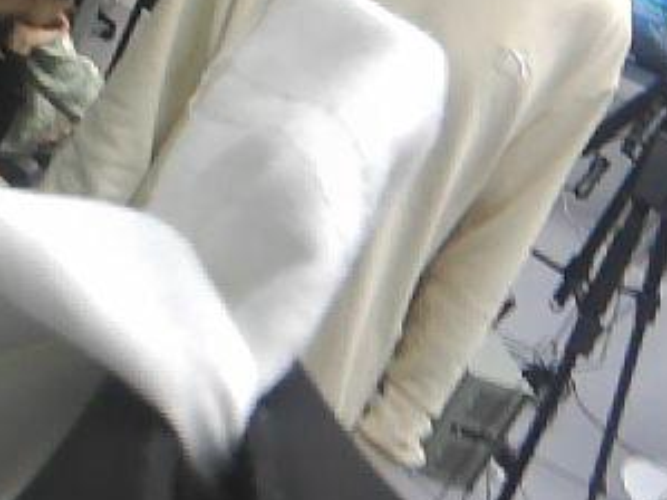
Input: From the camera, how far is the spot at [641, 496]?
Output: That's 2.84 metres.
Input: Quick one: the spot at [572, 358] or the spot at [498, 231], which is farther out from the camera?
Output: The spot at [572, 358], I'd say.
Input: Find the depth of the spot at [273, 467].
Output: Depth: 0.09 metres.
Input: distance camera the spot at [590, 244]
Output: That's 1.80 metres.
